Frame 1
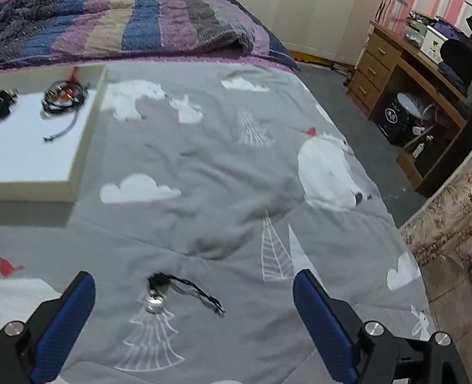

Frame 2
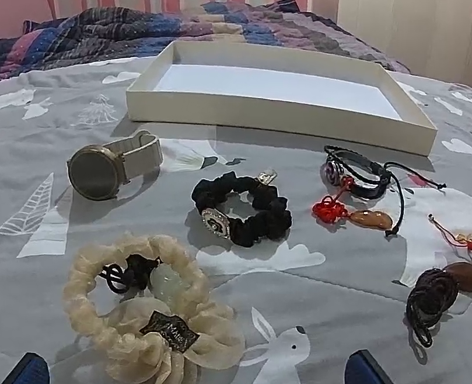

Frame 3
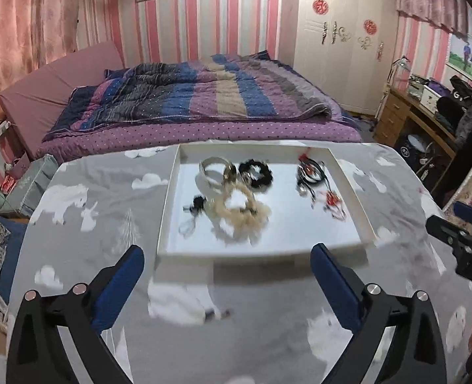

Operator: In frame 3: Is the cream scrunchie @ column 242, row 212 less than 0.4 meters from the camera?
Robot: Yes
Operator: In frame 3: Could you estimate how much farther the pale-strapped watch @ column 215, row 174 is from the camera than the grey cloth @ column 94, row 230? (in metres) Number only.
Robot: 0.105
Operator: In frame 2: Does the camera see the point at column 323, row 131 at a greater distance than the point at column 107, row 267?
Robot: Yes
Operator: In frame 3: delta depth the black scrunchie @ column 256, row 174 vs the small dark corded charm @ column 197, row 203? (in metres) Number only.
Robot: 0.067
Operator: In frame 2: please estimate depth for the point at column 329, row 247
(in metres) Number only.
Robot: 0.232
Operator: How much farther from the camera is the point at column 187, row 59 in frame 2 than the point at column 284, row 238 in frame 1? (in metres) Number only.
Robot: 0.263
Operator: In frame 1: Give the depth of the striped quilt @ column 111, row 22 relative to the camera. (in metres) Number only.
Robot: 1.057
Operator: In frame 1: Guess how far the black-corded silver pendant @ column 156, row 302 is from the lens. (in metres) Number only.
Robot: 0.204
